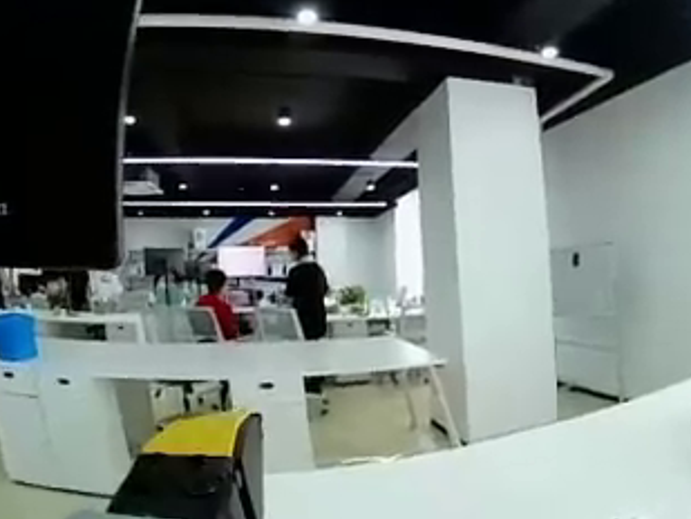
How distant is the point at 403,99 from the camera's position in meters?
3.953

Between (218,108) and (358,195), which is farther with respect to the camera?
(358,195)

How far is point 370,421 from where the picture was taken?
3.759 m

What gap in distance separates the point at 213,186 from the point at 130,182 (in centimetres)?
119.1

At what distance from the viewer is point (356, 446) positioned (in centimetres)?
320.0

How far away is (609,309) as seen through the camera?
3159 millimetres

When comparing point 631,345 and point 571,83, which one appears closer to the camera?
point 631,345

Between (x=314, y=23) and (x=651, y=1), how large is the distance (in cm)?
205.7

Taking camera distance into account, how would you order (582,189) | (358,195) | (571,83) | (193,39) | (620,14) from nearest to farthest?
(620,14), (193,39), (571,83), (582,189), (358,195)

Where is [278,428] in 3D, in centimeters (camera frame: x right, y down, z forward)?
(-38.9, 88.2, 238.0)

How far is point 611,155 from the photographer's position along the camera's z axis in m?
3.169

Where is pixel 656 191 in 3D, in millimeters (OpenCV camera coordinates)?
(2133, -439, 2736)

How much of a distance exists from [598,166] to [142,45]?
12.008ft

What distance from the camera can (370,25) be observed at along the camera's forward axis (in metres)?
2.645

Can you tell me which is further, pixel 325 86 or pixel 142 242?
pixel 142 242

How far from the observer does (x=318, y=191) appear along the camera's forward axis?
600.0cm

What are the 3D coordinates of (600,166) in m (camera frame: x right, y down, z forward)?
(2.005, -0.719, 3.301)

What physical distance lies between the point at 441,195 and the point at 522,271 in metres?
0.747

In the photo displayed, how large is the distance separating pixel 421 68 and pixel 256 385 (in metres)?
2.467

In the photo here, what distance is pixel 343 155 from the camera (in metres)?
5.469

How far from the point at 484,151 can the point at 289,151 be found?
289.7 centimetres

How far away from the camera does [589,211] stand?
3458 millimetres

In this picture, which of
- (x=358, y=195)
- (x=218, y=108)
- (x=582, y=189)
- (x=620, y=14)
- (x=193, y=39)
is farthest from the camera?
(x=358, y=195)
